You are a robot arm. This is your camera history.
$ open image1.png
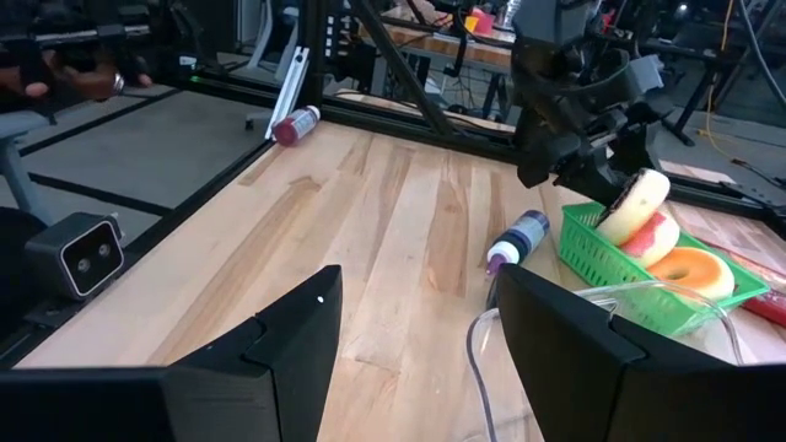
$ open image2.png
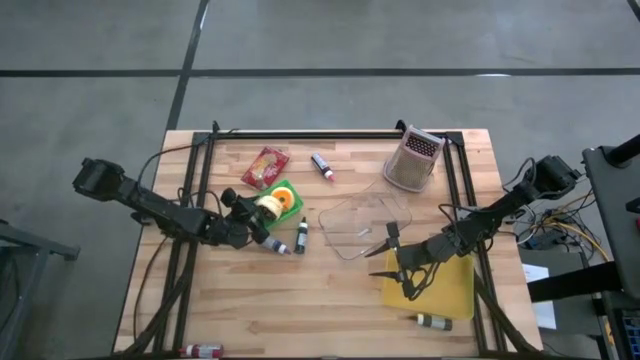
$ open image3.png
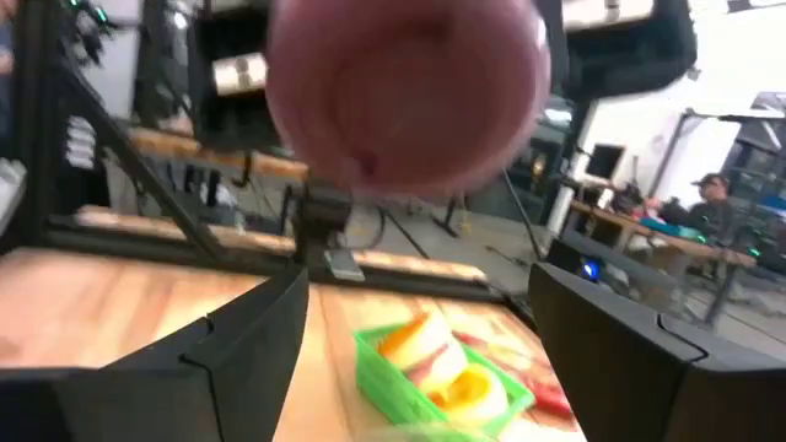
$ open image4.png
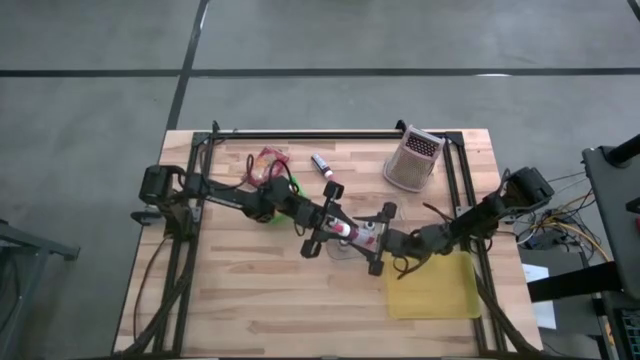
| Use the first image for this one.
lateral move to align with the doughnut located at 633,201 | Right by 0.204 m |
